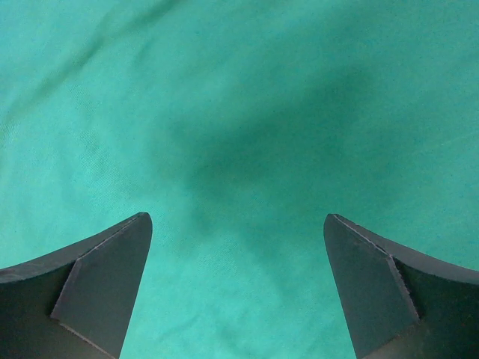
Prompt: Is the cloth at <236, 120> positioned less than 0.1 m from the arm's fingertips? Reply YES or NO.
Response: YES

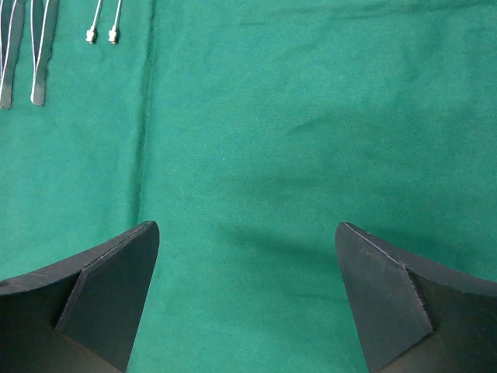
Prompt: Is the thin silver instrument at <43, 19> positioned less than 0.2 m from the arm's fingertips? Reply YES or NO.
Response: NO

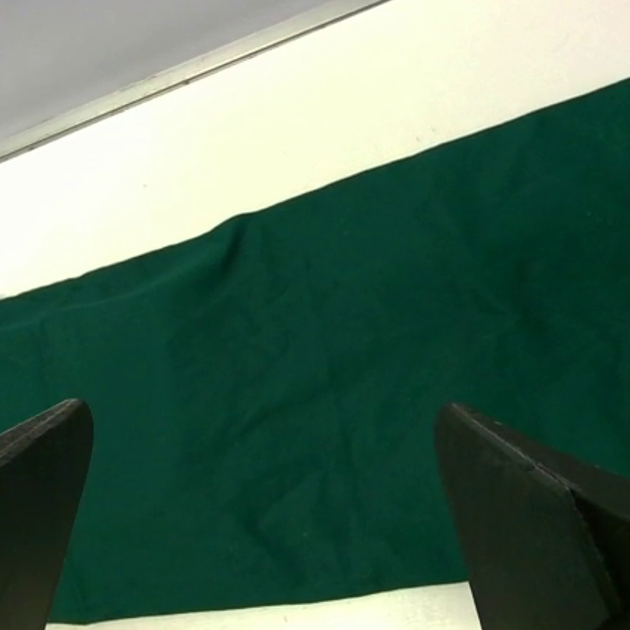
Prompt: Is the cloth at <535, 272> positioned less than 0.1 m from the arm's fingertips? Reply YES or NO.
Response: NO

